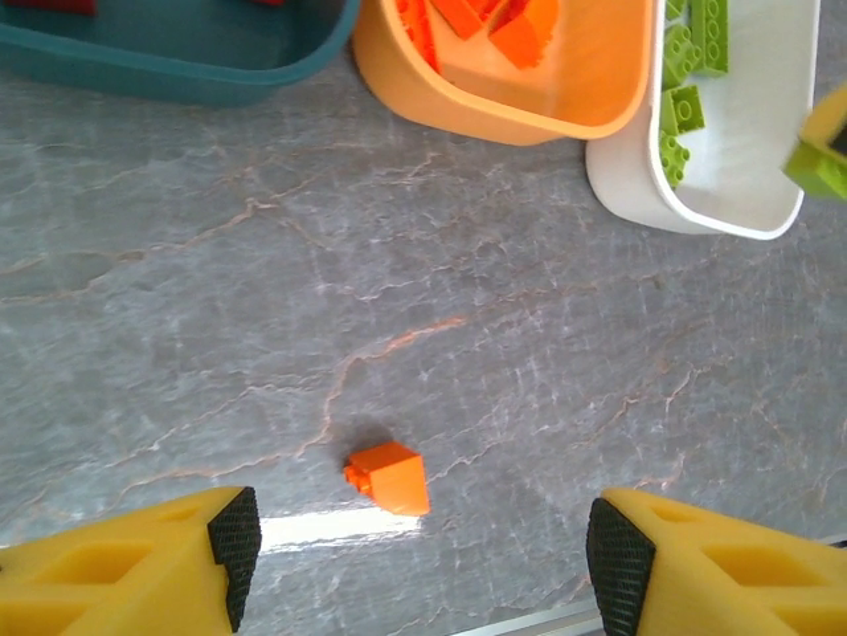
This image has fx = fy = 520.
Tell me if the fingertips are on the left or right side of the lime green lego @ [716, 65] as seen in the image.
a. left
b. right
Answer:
a.
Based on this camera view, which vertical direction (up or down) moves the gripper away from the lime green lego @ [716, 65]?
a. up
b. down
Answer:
b.
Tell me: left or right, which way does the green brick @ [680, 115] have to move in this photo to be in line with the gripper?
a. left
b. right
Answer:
a.
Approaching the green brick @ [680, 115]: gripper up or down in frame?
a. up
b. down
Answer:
a.
